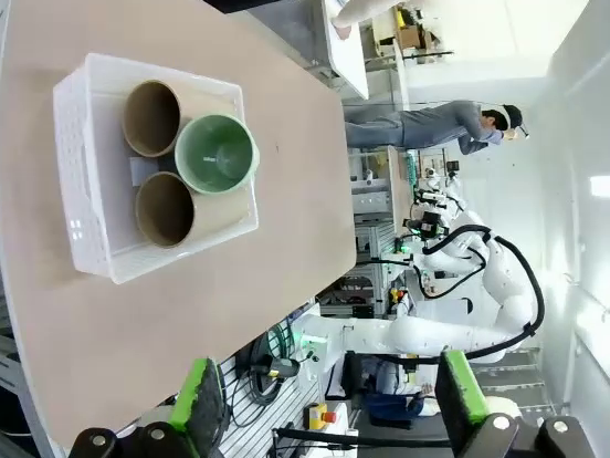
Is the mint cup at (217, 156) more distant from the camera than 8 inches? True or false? True
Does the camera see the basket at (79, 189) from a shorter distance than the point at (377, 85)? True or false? True
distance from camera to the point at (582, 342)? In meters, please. 3.056 meters
